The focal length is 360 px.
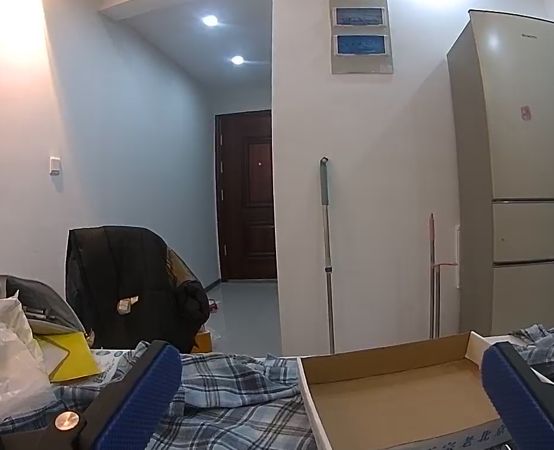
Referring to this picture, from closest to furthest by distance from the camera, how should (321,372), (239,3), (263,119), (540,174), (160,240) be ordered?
(321,372) < (540,174) < (160,240) < (239,3) < (263,119)

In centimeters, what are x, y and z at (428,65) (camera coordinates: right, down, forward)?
(76.5, -85.3, 165.7)

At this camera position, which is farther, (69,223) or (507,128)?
(69,223)

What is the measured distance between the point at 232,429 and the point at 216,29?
3.052 meters

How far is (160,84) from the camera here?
3107mm

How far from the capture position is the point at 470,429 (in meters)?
0.228

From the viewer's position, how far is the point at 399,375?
0.404m

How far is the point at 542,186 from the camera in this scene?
1.137 metres

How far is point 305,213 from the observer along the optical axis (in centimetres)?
181.0

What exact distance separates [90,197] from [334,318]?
171.1cm

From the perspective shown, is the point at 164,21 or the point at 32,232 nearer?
the point at 32,232

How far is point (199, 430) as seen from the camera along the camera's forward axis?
12.18 inches

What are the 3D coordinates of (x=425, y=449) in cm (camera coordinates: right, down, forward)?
(11.1, 17.9, 22.8)

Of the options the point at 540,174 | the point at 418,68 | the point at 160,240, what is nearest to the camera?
the point at 540,174

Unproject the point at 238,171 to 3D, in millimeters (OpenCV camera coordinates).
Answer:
(-502, -678, 4562)

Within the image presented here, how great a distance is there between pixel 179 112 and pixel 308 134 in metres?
2.248

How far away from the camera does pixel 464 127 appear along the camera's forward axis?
1470mm

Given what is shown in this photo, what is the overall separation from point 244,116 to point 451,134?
3.290m

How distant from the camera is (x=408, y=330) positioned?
1717mm

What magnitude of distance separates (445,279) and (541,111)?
957mm

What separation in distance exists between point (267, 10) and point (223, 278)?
10.759ft

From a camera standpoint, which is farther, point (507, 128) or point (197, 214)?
point (197, 214)

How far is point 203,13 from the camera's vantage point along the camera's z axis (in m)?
2.417
